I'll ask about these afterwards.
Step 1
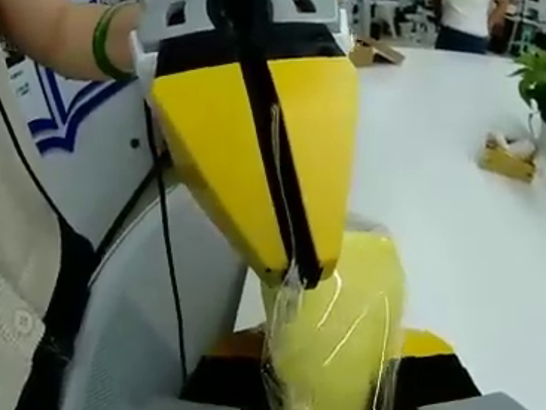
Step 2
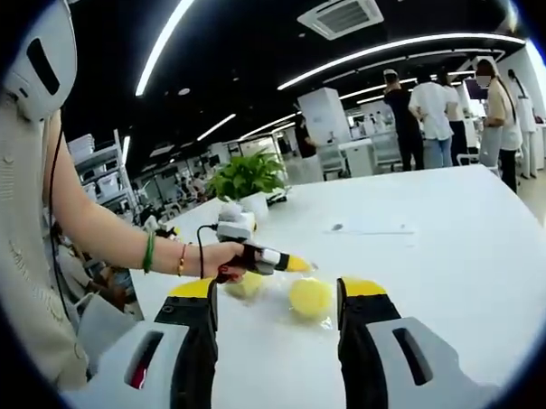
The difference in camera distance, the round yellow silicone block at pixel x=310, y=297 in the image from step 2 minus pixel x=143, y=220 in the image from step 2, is -932 millimeters.
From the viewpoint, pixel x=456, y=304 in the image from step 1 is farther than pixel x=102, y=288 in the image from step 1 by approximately 62 millimeters.
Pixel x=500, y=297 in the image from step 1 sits 355 millimeters from the camera.
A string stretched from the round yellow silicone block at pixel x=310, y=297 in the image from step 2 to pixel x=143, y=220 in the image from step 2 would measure 1420 millimeters.
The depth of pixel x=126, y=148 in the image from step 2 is 3727 millimeters.
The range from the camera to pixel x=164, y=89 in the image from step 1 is 70 millimeters.
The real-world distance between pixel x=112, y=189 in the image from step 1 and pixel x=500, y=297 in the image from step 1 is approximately 1865 millimeters.
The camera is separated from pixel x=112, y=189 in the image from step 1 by 1689 millimeters.
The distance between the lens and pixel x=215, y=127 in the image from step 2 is 4986 millimeters.
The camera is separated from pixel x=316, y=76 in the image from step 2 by 4222 millimeters.
